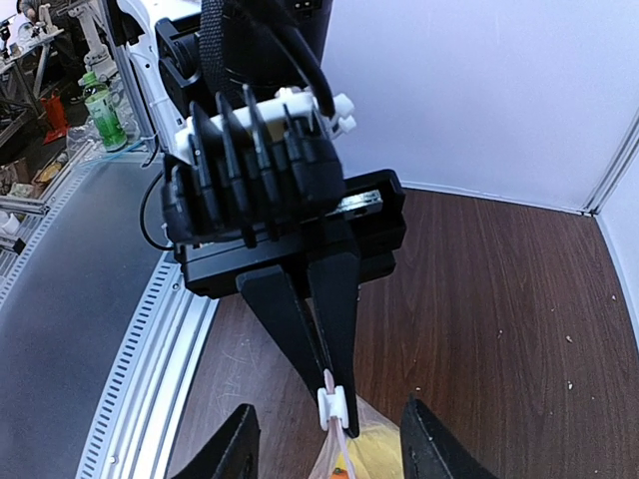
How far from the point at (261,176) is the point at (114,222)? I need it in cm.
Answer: Roughly 62.4 cm.
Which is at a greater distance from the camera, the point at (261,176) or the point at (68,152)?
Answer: The point at (68,152).
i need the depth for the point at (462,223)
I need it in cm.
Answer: Roughly 56.0 cm.
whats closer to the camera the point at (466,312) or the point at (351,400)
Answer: The point at (351,400).
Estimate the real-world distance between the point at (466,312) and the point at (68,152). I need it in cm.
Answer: Roughly 97.4 cm.
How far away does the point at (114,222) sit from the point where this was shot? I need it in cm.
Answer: Roughly 57.2 cm.
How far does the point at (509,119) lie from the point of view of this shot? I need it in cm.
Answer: Roughly 51.3 cm.
